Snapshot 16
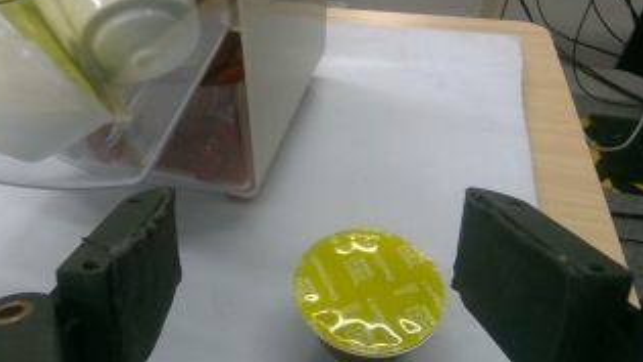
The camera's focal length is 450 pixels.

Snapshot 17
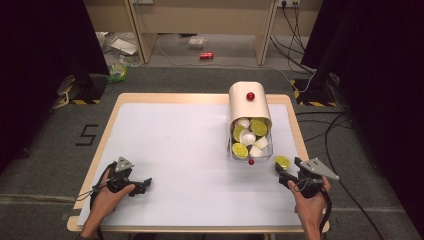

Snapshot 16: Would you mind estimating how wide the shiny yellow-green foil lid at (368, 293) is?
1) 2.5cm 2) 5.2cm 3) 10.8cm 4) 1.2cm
2) 5.2cm
